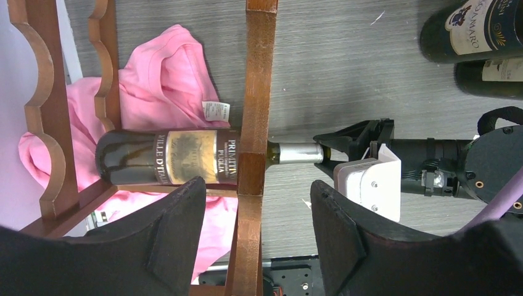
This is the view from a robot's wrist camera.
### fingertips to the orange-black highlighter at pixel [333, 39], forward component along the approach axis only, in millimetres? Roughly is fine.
This photo doesn't show any orange-black highlighter.

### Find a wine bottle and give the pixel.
[160, 157]

